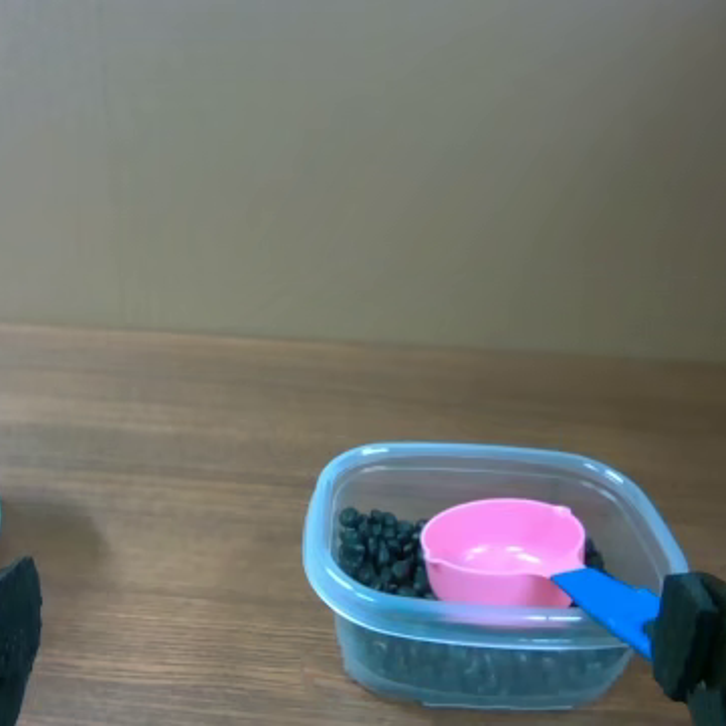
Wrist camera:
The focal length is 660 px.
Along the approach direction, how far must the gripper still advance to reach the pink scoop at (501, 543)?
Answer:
185 mm
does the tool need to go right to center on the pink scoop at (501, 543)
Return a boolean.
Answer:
true
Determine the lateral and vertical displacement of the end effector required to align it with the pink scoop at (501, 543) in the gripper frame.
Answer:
right 69 mm, then down 144 mm
